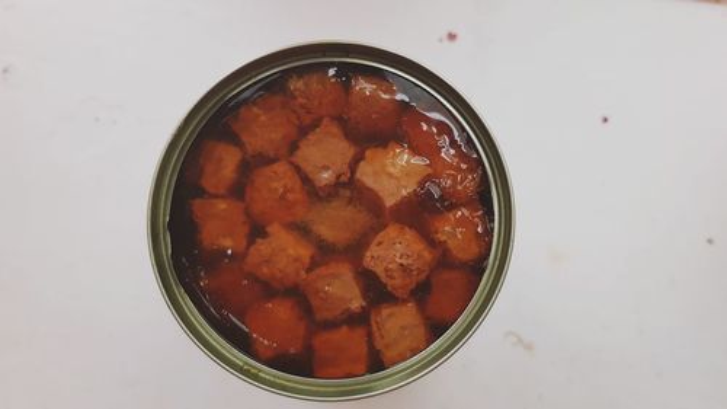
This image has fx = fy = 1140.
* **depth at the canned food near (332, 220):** 242 millimetres.
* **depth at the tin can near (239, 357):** 234 millimetres.
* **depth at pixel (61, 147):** 266 millimetres.
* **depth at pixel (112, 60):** 267 millimetres.
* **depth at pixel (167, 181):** 236 millimetres.
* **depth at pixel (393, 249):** 238 millimetres.
